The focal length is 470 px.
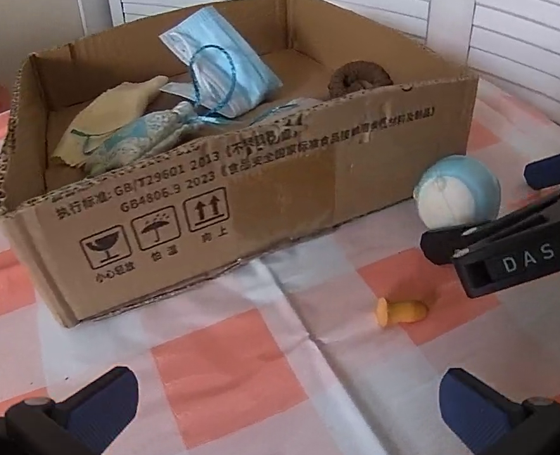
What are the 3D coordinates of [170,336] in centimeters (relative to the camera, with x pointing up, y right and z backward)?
(-5.2, -5.3, -21.7)

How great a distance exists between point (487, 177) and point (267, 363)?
146 mm

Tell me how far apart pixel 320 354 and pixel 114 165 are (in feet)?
0.501

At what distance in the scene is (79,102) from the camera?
15.13 inches

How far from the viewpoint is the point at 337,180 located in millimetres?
237

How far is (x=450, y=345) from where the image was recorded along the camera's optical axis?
20.3 centimetres

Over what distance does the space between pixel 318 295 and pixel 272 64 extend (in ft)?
0.861

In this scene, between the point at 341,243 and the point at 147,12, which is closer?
the point at 341,243

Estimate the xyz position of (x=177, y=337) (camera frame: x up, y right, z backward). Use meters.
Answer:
(-0.052, -0.049, -0.217)

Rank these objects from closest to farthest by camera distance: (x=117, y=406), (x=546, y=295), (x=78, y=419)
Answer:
(x=78, y=419) < (x=117, y=406) < (x=546, y=295)

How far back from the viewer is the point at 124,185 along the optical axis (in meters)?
0.184

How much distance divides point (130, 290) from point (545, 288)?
215 millimetres

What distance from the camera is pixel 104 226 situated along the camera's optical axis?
0.192 meters

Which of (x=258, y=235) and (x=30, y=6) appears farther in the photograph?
(x=30, y=6)

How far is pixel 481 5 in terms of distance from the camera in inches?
16.44

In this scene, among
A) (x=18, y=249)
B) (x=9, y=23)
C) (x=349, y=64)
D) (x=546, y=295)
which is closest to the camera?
(x=18, y=249)

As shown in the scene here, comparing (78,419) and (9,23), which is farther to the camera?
(9,23)

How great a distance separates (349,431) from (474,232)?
9.9 cm

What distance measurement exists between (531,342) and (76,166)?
0.286 meters

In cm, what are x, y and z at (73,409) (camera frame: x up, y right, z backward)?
(-4.2, -4.9, -9.8)

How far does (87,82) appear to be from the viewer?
0.379 meters

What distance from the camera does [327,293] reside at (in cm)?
23.2

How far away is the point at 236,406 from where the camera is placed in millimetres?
188
